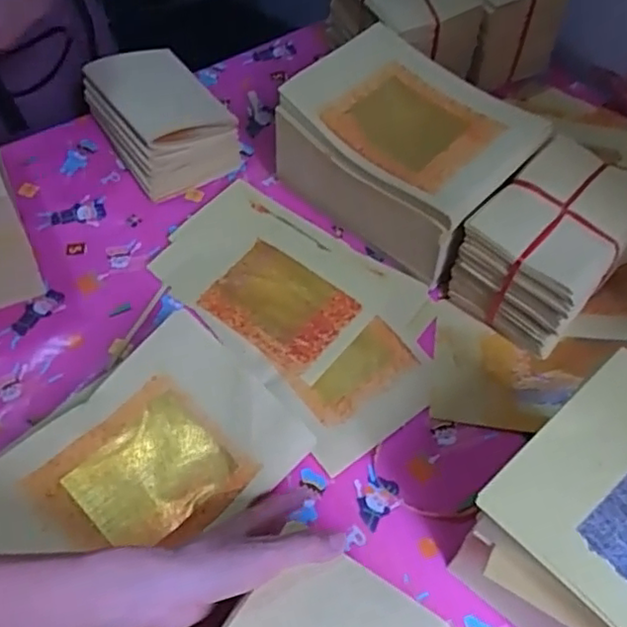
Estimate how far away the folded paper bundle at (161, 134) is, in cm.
78.6
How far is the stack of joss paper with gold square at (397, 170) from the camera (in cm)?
73.1
